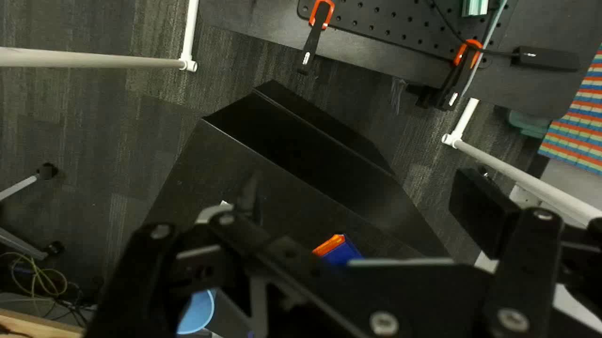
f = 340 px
What is the depth separation between point column 116, row 313 and the cup at column 196, row 312, the farther of the two (meters)? Roughly is fine.
0.39 m.
Based on this photo, what's the distance between point column 461, row 197 and the cup at column 196, row 312 (meters)? Roughly is fine.
0.42 m.
Point column 475, row 307 or point column 167, row 228, which one's closer?
Point column 475, row 307.
